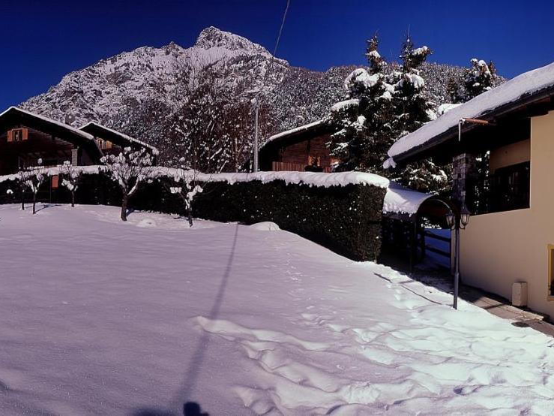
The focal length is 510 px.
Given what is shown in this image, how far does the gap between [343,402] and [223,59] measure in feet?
138

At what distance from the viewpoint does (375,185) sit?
16669 millimetres

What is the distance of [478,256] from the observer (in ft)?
49.3

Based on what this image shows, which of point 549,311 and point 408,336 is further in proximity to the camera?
point 549,311

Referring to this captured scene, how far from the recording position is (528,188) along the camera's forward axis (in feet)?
44.3

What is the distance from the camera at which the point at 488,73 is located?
31.9 meters

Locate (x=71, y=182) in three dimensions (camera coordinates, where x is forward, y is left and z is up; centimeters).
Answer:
(2943, 1230, 151)

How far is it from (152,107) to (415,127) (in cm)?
2627

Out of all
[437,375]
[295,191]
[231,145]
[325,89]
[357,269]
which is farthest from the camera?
[325,89]

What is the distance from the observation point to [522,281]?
12.8 m

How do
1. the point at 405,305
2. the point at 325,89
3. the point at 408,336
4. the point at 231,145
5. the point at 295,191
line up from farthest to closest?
the point at 325,89
the point at 231,145
the point at 295,191
the point at 405,305
the point at 408,336

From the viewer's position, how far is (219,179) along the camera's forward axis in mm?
23903

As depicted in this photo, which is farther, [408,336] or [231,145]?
[231,145]

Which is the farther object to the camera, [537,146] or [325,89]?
[325,89]

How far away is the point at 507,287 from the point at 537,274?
1248 mm

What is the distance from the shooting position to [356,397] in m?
5.74

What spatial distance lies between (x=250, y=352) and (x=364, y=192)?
1083cm

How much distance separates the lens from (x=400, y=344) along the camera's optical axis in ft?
26.4

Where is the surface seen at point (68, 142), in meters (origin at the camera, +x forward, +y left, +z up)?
(36.32, 15.40, 4.85)

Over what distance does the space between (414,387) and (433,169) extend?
72.5 ft

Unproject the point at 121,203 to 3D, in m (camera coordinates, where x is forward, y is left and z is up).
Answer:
(29.25, 9.22, 0.30)

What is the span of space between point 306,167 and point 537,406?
101ft

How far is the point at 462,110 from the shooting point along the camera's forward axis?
47.8 ft
